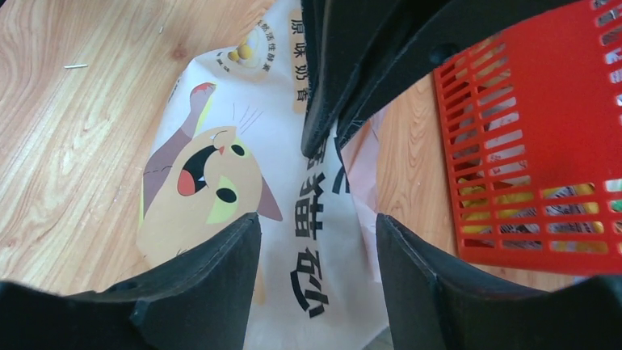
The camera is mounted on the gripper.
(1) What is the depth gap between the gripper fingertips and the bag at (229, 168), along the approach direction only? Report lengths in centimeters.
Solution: ~4.1 cm
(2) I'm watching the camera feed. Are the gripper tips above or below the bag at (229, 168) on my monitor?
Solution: Below
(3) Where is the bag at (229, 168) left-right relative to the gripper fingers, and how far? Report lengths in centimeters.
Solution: Left: 4.2 cm
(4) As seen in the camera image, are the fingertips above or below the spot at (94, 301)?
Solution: Above
